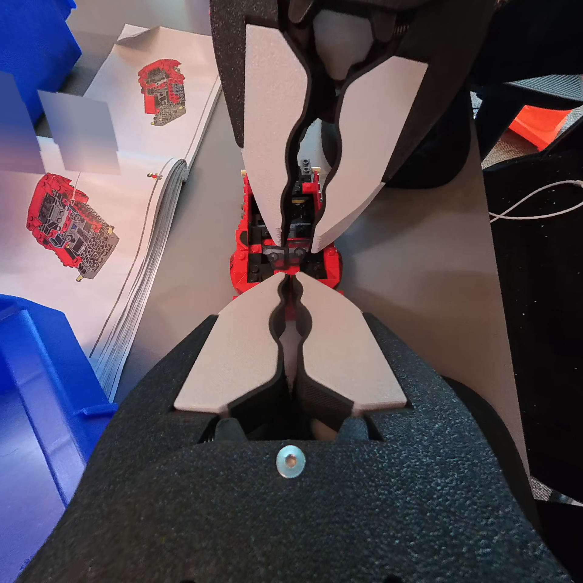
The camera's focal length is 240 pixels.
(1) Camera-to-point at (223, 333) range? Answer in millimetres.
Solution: Looking through the camera, the point at (223, 333) is about 87 mm away.
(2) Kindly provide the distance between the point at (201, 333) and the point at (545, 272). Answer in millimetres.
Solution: Taking depth into account, the point at (201, 333) and the point at (545, 272) are 257 mm apart.
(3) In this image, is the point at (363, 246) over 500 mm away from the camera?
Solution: Nope.
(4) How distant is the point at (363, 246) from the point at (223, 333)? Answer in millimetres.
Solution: Taking depth into account, the point at (223, 333) and the point at (363, 246) are 139 mm apart.
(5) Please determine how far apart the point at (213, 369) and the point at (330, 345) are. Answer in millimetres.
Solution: A string stretched from the point at (213, 369) to the point at (330, 345) would measure 38 mm.
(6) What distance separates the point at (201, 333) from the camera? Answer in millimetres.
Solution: As far as I can tell, the point at (201, 333) is 87 mm from the camera.
